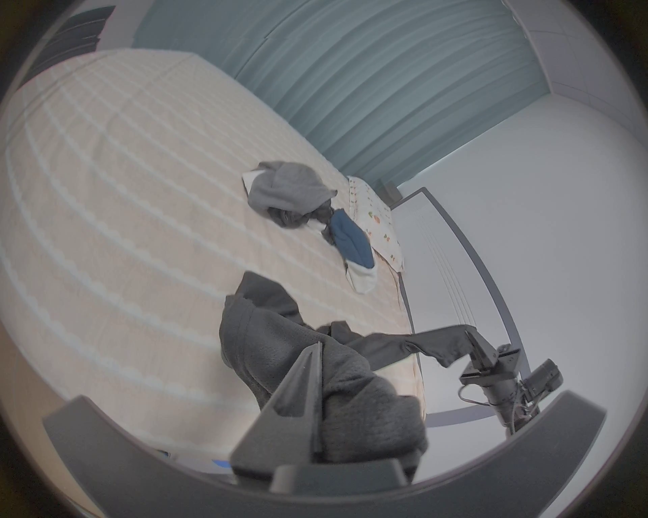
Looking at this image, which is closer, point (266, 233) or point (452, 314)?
point (266, 233)

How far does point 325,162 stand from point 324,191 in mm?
773

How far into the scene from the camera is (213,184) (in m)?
0.334

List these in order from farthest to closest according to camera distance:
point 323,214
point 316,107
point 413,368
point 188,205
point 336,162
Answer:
1. point 336,162
2. point 316,107
3. point 413,368
4. point 323,214
5. point 188,205

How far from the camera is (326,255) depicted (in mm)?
544

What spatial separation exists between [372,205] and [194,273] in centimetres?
92.8

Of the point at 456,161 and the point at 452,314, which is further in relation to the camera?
the point at 456,161

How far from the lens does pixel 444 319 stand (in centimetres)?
66.6

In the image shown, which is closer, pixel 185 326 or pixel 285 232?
pixel 185 326

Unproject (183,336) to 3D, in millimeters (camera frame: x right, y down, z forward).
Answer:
(-190, 106, 186)

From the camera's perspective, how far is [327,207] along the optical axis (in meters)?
0.484

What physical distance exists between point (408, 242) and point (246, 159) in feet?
3.313

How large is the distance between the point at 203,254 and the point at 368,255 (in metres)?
0.452

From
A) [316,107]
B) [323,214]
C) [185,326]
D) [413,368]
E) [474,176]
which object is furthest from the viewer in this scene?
[316,107]

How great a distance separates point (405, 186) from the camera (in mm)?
1472

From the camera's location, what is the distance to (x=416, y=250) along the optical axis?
0.985m

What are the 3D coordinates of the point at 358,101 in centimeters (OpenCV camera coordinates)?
(27.2, -120.8, 105.0)

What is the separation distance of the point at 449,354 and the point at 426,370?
0.590 m

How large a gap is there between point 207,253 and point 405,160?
1.737 m

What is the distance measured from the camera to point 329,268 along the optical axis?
1.710ft

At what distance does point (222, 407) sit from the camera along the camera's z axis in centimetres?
17.2

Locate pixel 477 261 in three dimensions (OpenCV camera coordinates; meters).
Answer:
(0.746, 0.016, 0.677)

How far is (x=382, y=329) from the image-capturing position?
58.2 cm
